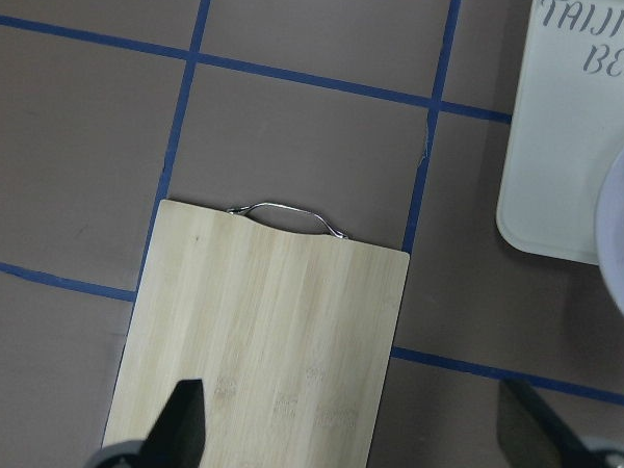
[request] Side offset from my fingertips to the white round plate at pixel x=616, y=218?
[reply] 9.5 in right
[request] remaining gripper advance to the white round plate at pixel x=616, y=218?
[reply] 9.7 in
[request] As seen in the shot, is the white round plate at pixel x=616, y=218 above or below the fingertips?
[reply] above
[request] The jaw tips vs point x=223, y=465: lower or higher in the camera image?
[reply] higher
